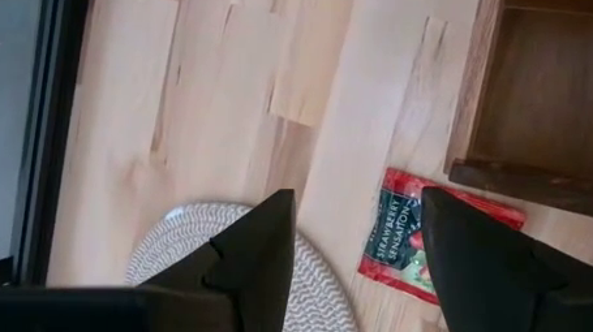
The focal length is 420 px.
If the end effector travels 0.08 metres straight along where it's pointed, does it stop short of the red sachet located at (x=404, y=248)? yep
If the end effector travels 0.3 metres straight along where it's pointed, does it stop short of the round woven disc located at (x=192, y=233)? nope
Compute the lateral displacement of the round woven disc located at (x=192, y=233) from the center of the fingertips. left 10.1 centimetres
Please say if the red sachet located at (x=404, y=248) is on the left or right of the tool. right
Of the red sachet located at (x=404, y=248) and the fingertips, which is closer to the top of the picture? the fingertips
